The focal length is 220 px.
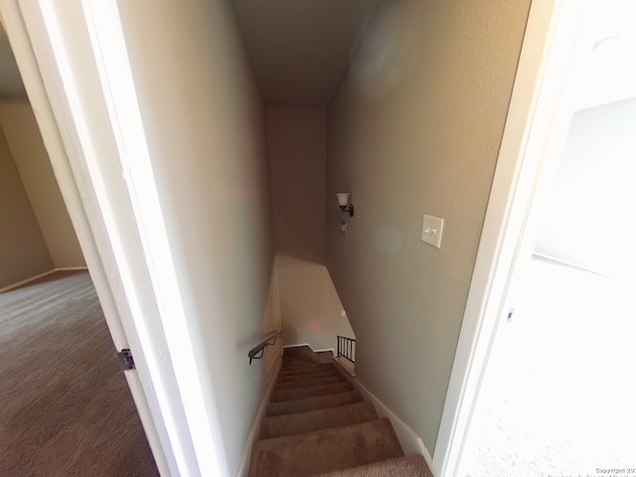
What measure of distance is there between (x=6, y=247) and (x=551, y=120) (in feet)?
18.8

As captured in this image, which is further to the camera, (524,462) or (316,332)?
(316,332)

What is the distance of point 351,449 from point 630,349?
270cm

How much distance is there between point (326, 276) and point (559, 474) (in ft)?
10.2

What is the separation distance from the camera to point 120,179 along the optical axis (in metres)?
0.44

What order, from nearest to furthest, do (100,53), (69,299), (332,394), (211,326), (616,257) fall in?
(100,53)
(211,326)
(332,394)
(69,299)
(616,257)

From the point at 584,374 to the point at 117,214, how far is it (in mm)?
3009

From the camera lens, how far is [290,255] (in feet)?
12.8

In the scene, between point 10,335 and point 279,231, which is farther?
point 279,231

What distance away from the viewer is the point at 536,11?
21.5 inches

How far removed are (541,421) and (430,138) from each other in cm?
189

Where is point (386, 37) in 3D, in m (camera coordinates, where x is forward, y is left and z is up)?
(1.29, -0.40, 1.17)

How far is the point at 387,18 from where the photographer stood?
1269 mm

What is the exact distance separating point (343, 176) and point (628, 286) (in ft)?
14.8

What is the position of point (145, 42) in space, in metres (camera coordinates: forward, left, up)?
(0.54, 0.42, 0.47)

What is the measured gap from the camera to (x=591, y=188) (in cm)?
374

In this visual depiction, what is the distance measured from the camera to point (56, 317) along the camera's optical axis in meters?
2.29

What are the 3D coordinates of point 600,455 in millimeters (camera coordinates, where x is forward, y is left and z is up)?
(1204, -1554, -1196)

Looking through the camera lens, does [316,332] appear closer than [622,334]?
No

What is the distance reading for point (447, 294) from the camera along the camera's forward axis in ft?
2.95

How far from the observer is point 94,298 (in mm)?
2724

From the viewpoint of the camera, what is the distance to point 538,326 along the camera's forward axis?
2.30 m

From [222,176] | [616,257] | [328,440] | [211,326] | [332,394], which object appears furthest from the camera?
[616,257]
